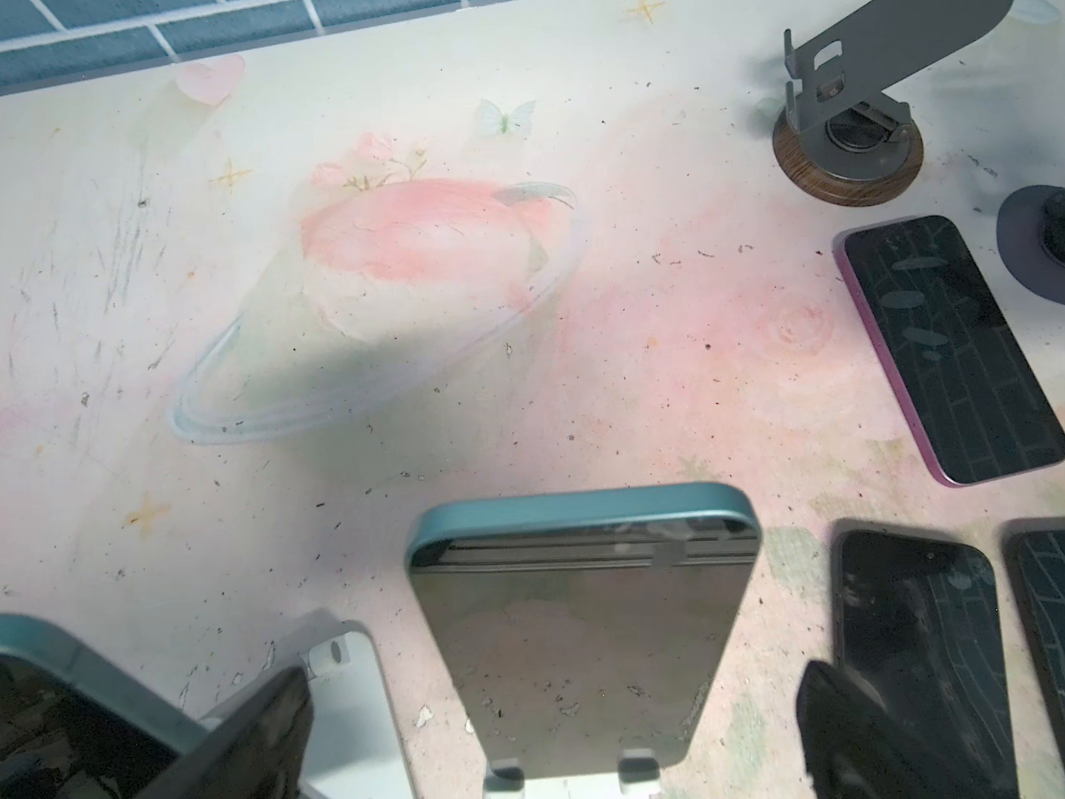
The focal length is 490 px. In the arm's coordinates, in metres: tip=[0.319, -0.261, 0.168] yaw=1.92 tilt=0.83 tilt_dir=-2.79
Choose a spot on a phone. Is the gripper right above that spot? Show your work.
Phone: at (581, 628)
Going straight down, the gripper lands at: (546, 667)
Gap right in the image: about 0.008 m
Gap up in the image: about 0.009 m
Image right, in the arm's axes = (cos(yaw), sin(yaw)) = (cos(1.92), sin(1.92)) = (-0.342, 0.940)
Image up, in the arm's axes = (-sin(yaw), cos(yaw)) = (-0.940, -0.342)
Move = gap right * image right + gap up * image up = 0.008 * (-0.342, 0.940) + 0.009 * (-0.940, -0.342) = (-0.011, 0.004) m
New position = tip + move = (0.319, -0.261) + (-0.011, 0.004) = (0.308, -0.257) m
Length of the move = sqrt((-0.011)^2 + 0.004^2) = 0.012 m
Lined up (within 0.02 m)? 0.012 < 0.02, so yes
